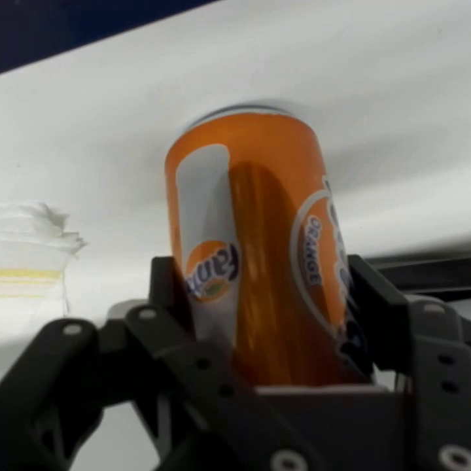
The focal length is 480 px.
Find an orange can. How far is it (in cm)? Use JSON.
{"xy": [263, 209], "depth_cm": 14.0}
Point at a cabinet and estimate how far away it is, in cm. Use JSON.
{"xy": [439, 98], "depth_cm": 17.0}
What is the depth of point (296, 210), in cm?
14.1
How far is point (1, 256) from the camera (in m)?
0.23
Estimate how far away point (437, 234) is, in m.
0.30
